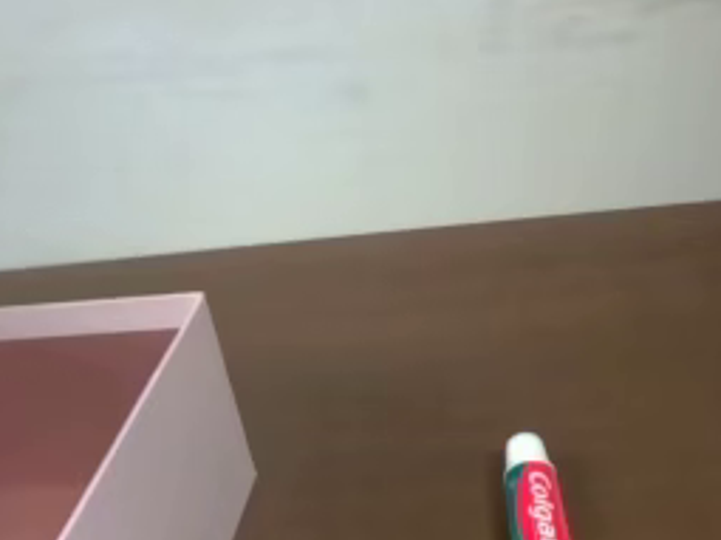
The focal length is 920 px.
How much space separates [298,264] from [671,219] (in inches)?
9.73

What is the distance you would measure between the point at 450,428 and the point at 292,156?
269 millimetres

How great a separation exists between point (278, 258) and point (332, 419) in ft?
0.671

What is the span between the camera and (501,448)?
0.398m

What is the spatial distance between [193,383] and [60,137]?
339mm

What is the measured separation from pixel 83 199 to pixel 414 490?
37.3cm

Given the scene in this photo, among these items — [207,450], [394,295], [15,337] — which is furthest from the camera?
[394,295]

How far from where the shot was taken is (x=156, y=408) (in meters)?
0.322

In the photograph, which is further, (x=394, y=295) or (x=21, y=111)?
(x=21, y=111)

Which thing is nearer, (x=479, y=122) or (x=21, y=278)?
(x=479, y=122)

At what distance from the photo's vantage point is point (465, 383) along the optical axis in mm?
452

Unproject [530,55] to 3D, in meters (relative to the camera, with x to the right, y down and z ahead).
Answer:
(0.108, -0.135, 0.580)

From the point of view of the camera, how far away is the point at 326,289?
572mm

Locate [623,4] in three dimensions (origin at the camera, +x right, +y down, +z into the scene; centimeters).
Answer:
(16.3, -16.3, 56.1)

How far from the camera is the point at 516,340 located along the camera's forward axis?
48.1 cm

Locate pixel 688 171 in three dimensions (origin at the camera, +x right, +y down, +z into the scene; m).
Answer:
(0.220, -0.066, 0.599)

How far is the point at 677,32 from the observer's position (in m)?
0.563

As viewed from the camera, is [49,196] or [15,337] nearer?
[15,337]

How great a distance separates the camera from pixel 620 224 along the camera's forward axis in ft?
1.942

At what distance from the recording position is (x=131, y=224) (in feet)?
2.172

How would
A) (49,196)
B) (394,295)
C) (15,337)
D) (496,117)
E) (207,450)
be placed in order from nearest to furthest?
(207,450), (15,337), (394,295), (496,117), (49,196)

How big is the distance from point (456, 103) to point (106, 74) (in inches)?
8.83

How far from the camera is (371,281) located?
574 millimetres
